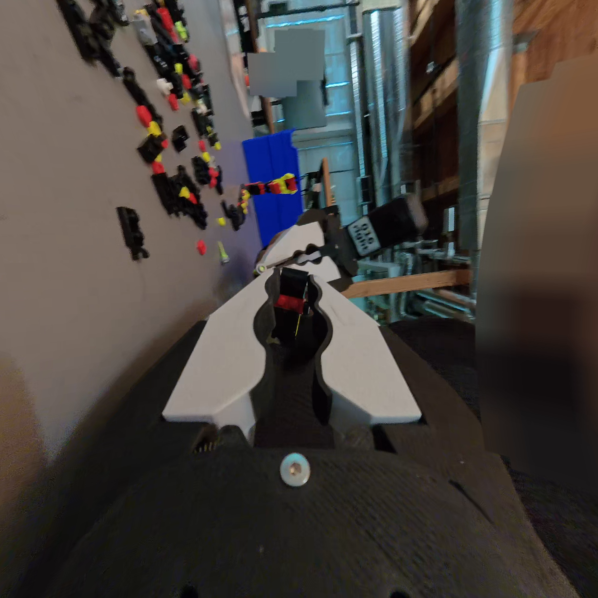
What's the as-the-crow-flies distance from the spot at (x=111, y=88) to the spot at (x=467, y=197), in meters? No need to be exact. 3.21 meters
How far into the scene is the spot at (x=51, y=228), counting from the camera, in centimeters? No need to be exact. 7 centimeters
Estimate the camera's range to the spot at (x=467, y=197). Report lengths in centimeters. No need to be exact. 258 centimeters
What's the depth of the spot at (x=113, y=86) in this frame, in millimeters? 113 millimeters
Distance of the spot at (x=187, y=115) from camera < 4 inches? no
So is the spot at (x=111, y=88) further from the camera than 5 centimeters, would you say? yes
